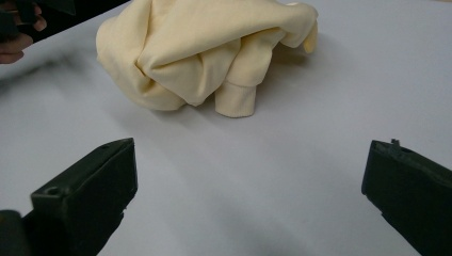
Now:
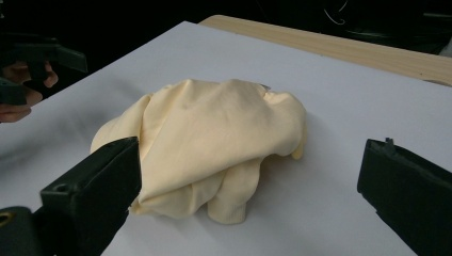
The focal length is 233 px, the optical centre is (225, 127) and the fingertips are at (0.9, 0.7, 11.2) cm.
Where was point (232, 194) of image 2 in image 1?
[244, 73]
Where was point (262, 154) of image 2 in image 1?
[277, 24]
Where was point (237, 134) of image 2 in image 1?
[251, 4]
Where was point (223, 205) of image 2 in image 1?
[232, 93]
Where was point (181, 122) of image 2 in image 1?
out of view
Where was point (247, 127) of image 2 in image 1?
[261, 2]
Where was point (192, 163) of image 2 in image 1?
[206, 27]
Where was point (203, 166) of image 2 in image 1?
[216, 30]
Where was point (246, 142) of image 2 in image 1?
[261, 11]
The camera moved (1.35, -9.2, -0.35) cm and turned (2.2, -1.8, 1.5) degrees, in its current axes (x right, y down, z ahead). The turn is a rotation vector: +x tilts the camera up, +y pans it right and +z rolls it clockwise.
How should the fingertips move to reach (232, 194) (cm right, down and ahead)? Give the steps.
In image 1: (244, 73)
Lens distortion: small
Without the rotation = (244, 73) rotated by (-2.2, 1.8, -1.5) degrees = (250, 82)
Shift in y = 82 - 194 = -112 px
Pixels from centre = 82 - 127 = -45 px
Depth = (focal length * move down - pixels from centre * move ahead) / shift = (233 * (-9.2) - (-45) * (-0.35)) / (-112) = (-2143.6 - 15.75) / (-112) = -2159.35 / (-112) = 19.3 cm
Right of the camera = (x - centre x) * depth / focal length = (232 - 225) * 19.3 / 233 = 0.6 cm
Down from the camera = (y - centre y) * depth / focal length = (194 - 127) * 19.3 / 233 = 5.5 cm
From the fingertips = (right, down, depth) - fingertips = (0.6, 5.5, 19.3) - (0.9, 0.7, 11.2) = (-0.3, 4.8, 8.1) cm
Would the fingertips close on that exact spot? no
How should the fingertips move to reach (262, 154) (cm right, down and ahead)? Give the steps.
In image 1: (277, 24)
Lens distortion: small
Without the rotation = (277, 24) rotated by (-2.2, 1.8, -1.5) degrees = (281, 32)
Shift in y = 32 - 154 = -122 px
Pixels from centre = 32 - 127 = -95 px
Depth = (focal length * move down - pixels from centre * move ahead) / shift = (233 * (-9.2) - (-95) * (-0.35)) / (-122) = (-2143.6 - 33.25) / (-122) = -2176.85 / (-122) = 17.8 cm
Right of the camera = (x - centre x) * depth / focal length = (262 - 225) * 17.8 / 233 = 2.8 cm
Down from the camera = (y - centre y) * depth / focal length = (154 - 127) * 17.8 / 233 = 2.1 cm
From the fingertips = (right, down, depth) - fingertips = (2.8, 2.1, 17.8) - (0.9, 0.7, 11.2) = (1.9, 1.4, 6.6) cm
Would the fingertips close on that exact spot? no
